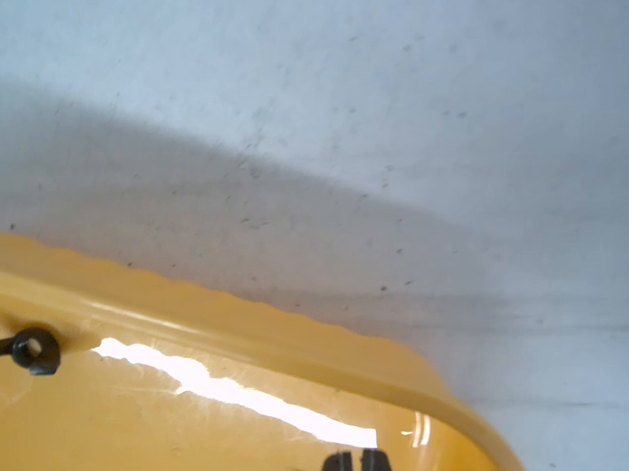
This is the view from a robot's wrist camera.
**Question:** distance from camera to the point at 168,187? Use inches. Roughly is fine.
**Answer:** approximately 6 inches

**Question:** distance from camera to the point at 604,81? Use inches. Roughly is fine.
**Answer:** approximately 6 inches

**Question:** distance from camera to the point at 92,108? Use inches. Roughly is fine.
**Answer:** approximately 6 inches

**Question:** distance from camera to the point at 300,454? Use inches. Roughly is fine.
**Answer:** approximately 7 inches

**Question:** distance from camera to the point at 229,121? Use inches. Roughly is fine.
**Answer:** approximately 6 inches

